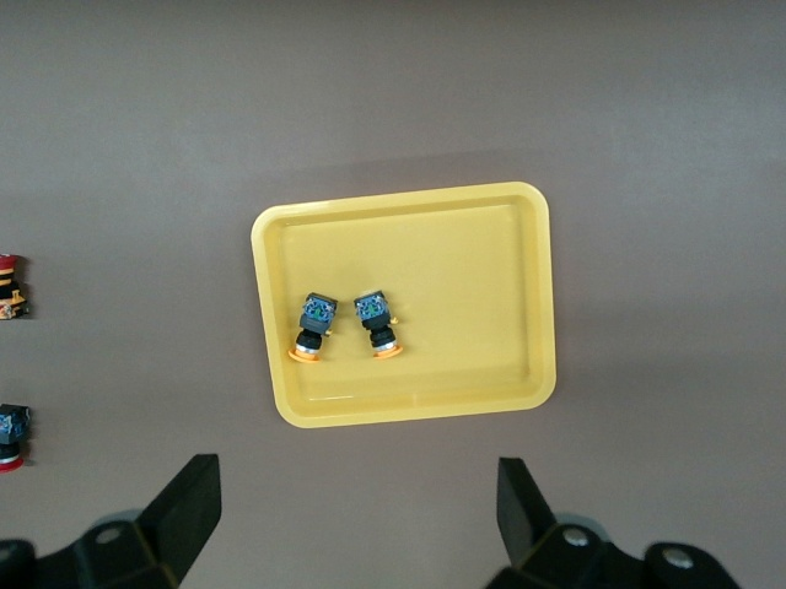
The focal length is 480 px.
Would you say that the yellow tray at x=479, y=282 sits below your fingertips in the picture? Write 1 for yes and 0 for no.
0
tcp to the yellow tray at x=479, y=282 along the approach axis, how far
Approx. 404 millimeters
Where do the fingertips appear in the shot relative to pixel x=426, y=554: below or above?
Above
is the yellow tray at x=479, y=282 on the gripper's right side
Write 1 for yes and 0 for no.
1
